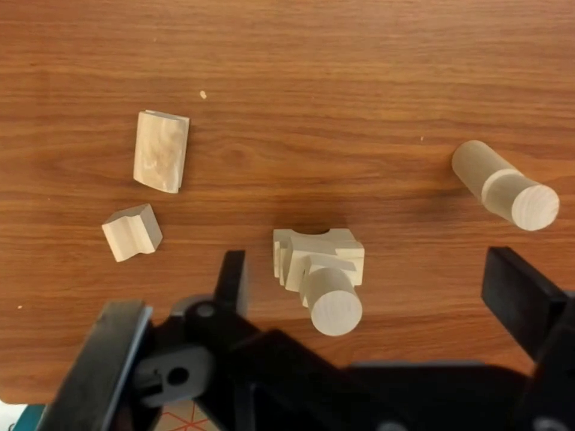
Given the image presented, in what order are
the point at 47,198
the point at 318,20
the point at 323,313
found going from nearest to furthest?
the point at 323,313 < the point at 318,20 < the point at 47,198

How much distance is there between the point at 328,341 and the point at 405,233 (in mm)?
119

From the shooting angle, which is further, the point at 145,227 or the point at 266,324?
the point at 266,324

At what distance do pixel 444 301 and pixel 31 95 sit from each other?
0.365 metres

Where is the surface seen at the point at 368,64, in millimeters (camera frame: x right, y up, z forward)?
(59, 110, 320)

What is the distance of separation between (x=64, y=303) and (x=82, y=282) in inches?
0.99

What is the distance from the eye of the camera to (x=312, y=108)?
32.8 centimetres

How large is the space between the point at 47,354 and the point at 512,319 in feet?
1.250

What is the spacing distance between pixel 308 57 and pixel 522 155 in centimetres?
18.5

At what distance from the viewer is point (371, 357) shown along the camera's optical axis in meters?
0.398

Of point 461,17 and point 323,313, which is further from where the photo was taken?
point 461,17

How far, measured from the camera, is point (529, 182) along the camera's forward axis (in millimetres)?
266

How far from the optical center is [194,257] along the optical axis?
36.0 centimetres

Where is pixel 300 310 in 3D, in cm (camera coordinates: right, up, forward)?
(1.2, -8.2, 38.0)

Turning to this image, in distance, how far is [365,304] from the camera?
1.248 ft

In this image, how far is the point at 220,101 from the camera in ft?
1.062

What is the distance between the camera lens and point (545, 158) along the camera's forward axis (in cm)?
34.5

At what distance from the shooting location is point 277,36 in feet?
1.024

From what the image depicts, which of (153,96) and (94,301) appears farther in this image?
(94,301)

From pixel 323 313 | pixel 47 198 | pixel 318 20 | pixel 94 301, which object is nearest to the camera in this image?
pixel 323 313

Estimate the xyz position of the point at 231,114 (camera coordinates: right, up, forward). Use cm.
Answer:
(-4.1, 7.5, 32.7)

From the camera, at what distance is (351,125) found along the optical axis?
1.090 feet

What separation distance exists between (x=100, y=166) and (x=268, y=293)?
16.7 cm
